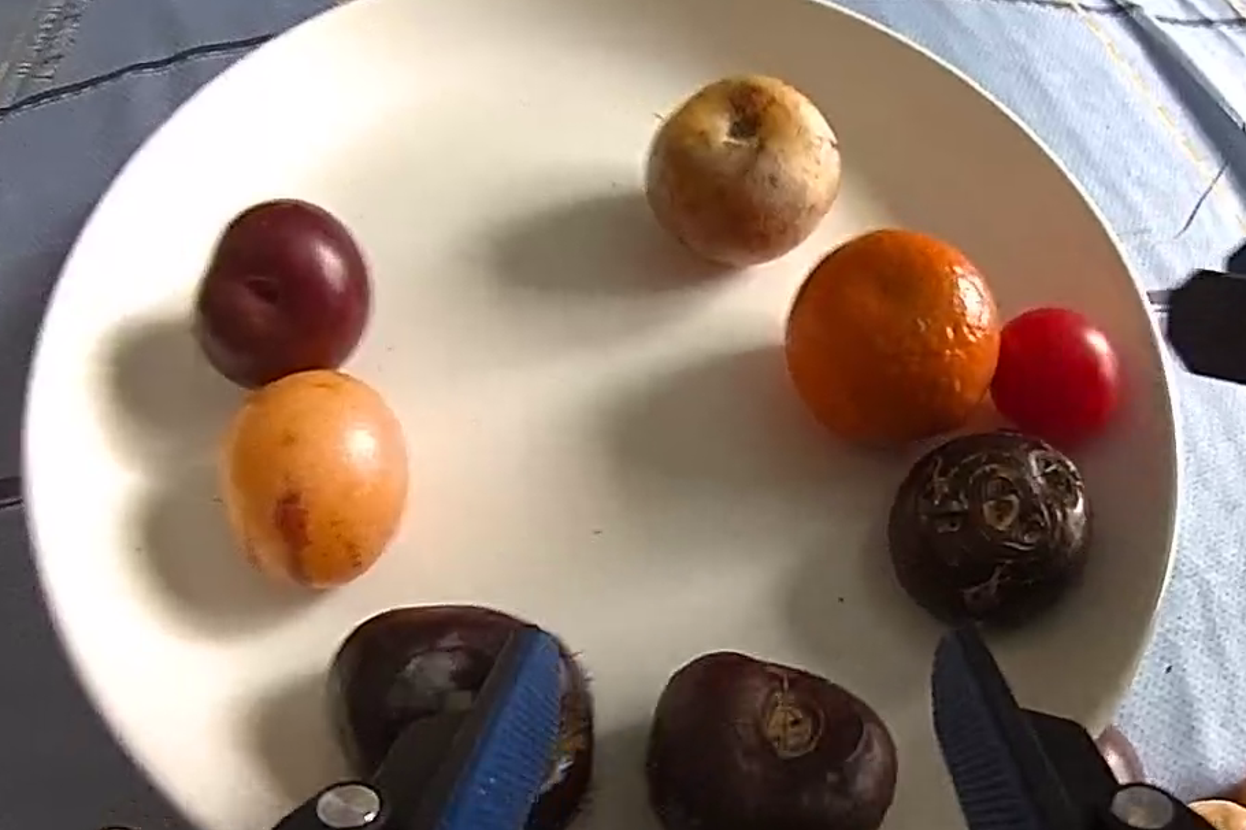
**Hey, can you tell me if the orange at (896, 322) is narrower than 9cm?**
Yes.

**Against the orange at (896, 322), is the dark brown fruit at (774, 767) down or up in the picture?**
down

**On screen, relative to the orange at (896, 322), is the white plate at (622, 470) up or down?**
down

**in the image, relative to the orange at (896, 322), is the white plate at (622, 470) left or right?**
left

